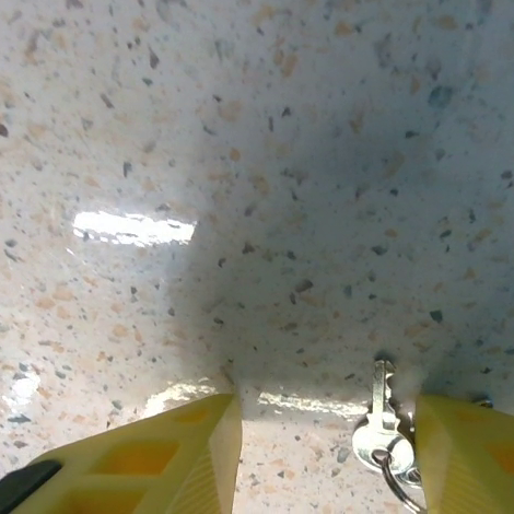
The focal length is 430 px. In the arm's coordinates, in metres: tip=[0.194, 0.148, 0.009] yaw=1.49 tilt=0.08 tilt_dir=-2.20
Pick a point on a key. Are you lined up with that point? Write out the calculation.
Key: at (378, 436)
Spot straight below the gripper: (327, 407)
Gap right in the picture ~ 0.012 m
Gap up in the picture ~ -0.009 m
Picture right, in the arm's axes = (cos(yaw), sin(yaw)) = (cos(1.49), sin(1.49)) = (0.081, 0.997)
Picture up, in the arm's axes = (-sin(yaw), cos(yaw)) = (-0.997, 0.081)
Move = gap right * picture right + gap up * picture up = 0.012 * (0.081, 0.997) + (-0.009) * (-0.997, 0.081) = (0.010, 0.011) m
Goal = tip + move = (0.194, 0.148) + (0.010, 0.011) = (0.204, 0.159) m
Length of the move = sqrt(0.010**2 + 0.011**2) = 0.015 m
Lined up (within 0.02 m)? 0.015 < 0.02, so yes
